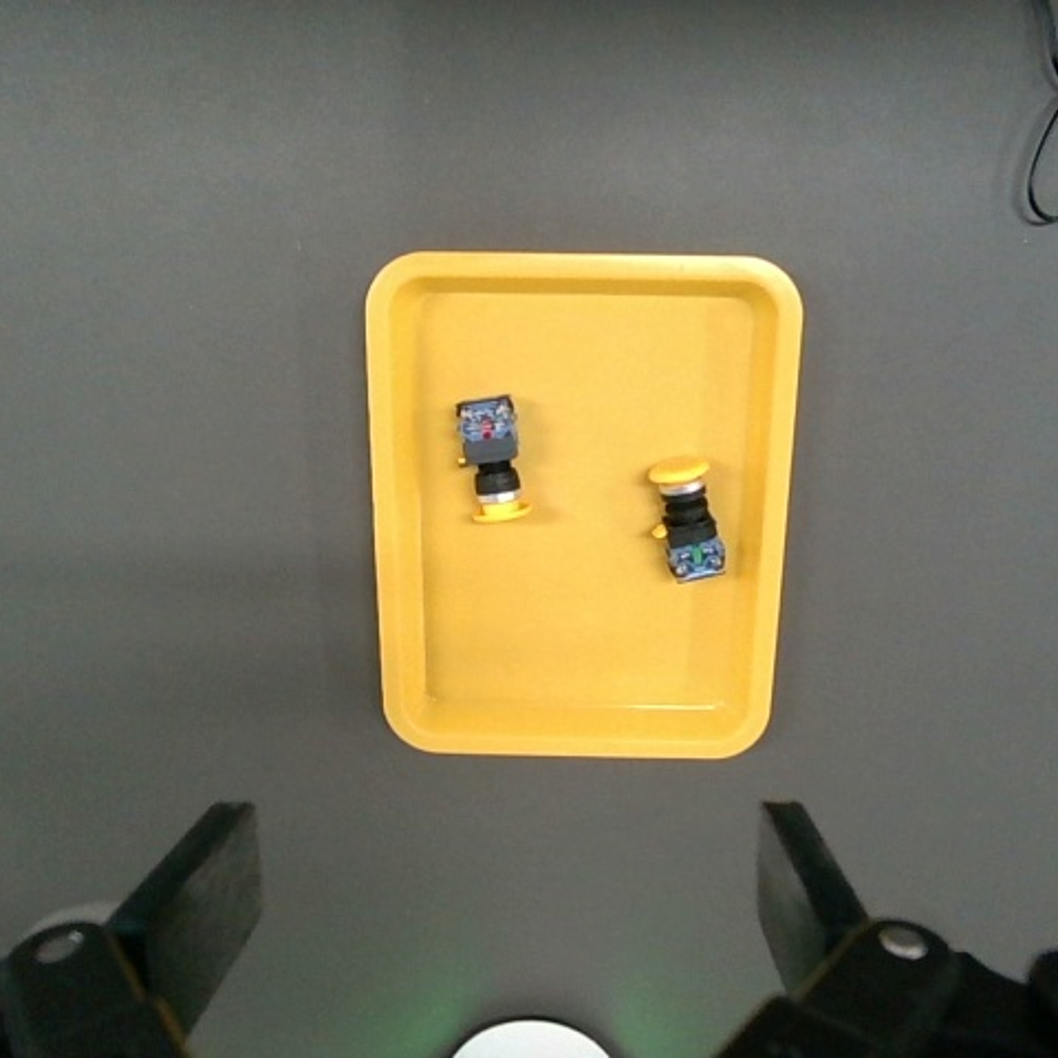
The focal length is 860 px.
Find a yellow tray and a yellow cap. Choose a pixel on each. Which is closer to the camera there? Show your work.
Yellow tray: at (538, 633), depth ~ 59.9 cm
Yellow cap: at (686, 468), depth ~ 53.4 cm
Comparison: 53.4 < 59.9
Closer to the camera: yellow cap
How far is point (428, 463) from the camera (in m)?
0.569
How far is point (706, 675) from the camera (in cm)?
60.2
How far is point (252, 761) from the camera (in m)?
0.632
